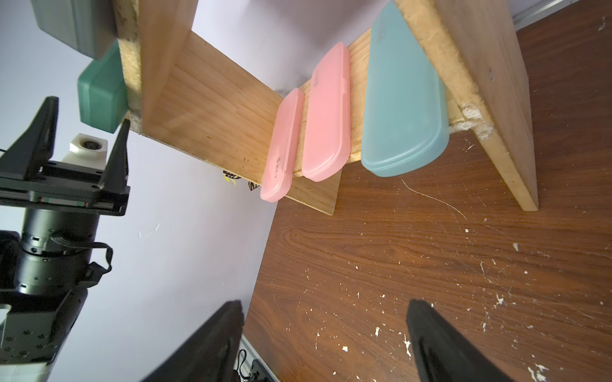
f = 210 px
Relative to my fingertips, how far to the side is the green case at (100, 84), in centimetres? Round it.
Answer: left 22 cm
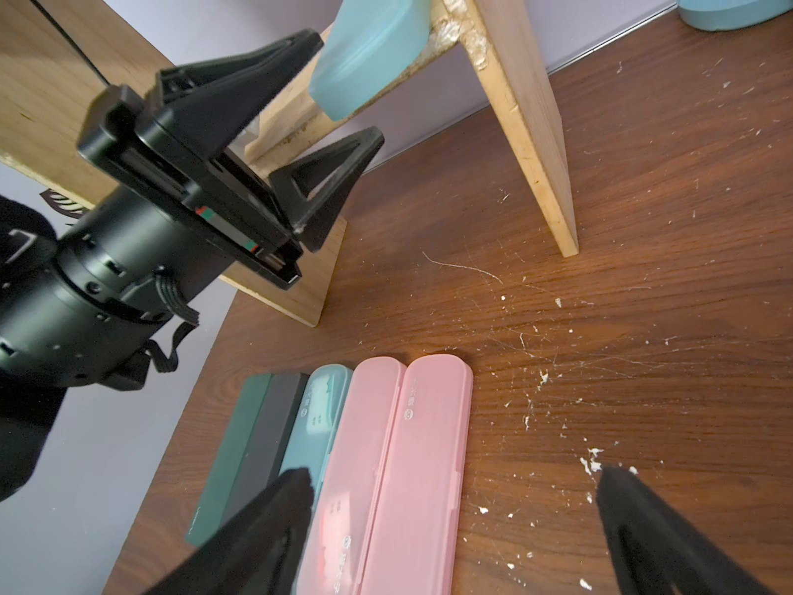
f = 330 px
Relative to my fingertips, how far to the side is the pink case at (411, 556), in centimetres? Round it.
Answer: left 3 cm
